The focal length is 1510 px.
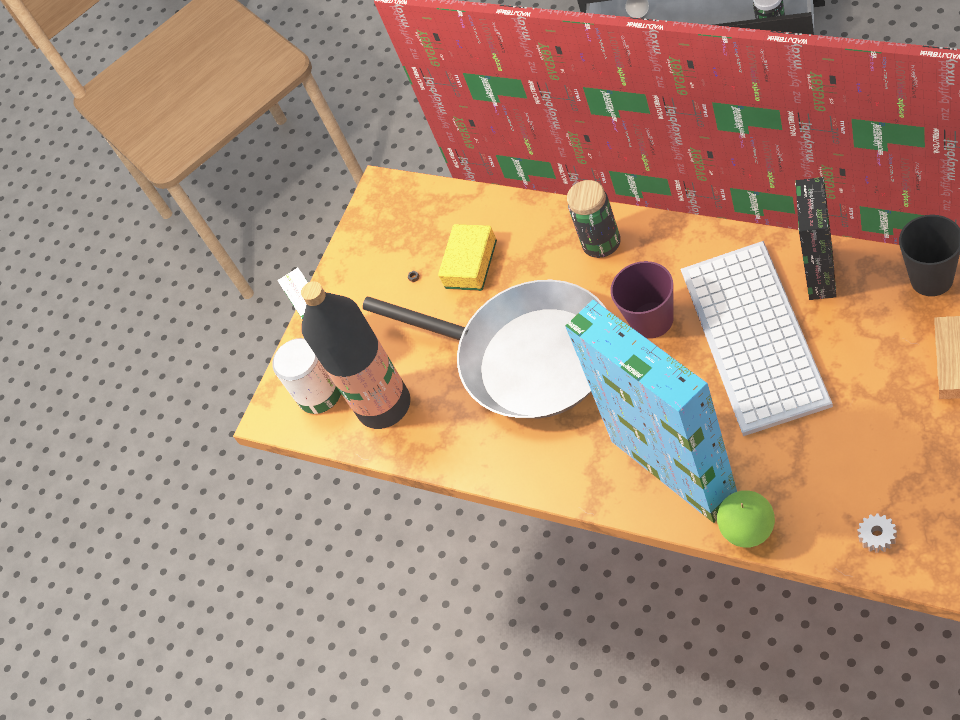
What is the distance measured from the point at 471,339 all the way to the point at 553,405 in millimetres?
169

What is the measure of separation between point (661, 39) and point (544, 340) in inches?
19.71

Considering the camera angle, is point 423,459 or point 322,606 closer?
point 423,459

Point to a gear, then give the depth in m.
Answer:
(877, 526), 1.972 m

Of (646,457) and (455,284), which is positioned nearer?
(646,457)

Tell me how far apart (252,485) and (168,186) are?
0.672m

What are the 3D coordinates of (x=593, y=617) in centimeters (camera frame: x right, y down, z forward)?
(22.1, 50.0, 292.8)

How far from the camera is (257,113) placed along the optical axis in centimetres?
326.2

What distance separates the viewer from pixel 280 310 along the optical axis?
354.2cm

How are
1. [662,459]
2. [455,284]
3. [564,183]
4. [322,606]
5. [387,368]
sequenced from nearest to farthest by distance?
[662,459] → [387,368] → [455,284] → [564,183] → [322,606]

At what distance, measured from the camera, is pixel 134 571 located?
326.6cm

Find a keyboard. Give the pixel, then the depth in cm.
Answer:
[755,339], 216.8 cm

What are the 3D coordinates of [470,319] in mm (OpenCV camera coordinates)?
(-14, -61, 2282)

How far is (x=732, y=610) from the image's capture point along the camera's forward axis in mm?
2861

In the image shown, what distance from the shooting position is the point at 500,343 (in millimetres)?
2295

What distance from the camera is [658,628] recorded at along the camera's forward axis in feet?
9.453

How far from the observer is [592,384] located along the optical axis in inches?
79.13

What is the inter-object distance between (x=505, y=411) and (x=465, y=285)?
0.253 m

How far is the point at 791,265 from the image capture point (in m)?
2.235
